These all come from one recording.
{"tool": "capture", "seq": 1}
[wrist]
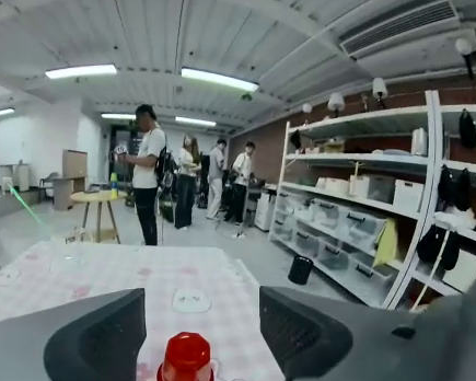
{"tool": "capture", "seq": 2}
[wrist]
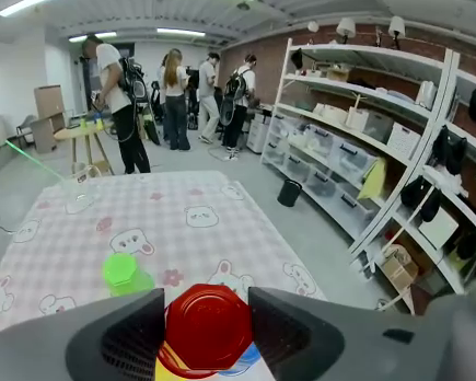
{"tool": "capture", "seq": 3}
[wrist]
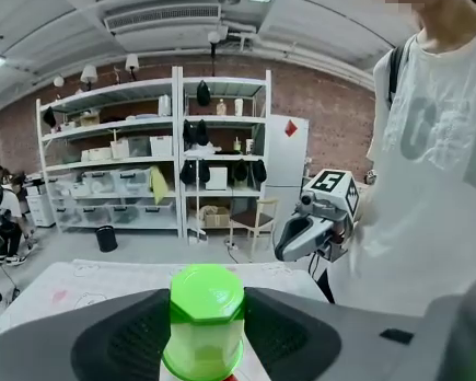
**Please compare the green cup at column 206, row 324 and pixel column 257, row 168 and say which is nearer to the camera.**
The green cup at column 206, row 324

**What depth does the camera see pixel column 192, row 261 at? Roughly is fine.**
5 ft

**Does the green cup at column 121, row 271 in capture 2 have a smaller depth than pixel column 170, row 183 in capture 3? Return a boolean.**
True

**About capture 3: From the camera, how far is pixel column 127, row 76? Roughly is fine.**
6 ft

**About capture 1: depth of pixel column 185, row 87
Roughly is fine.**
11 ft

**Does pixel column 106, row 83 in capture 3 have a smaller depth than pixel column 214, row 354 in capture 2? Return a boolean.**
False

